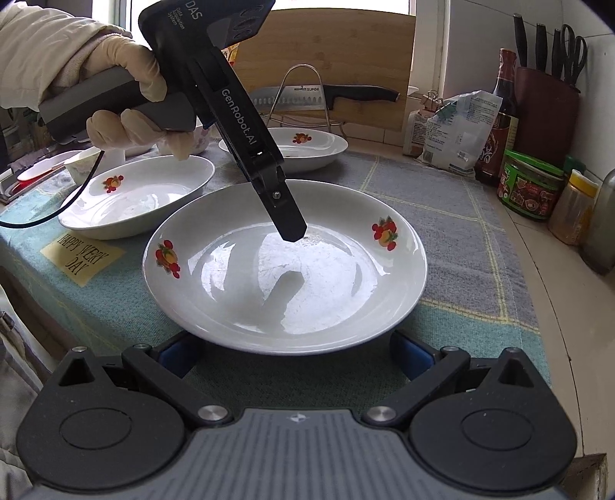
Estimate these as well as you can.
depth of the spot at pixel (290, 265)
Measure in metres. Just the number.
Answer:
0.199
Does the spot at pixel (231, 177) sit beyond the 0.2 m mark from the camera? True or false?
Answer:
True
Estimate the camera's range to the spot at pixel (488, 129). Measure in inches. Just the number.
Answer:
13.3
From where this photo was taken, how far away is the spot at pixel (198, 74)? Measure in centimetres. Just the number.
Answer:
11.6
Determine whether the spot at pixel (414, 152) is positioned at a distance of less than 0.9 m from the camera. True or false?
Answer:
True
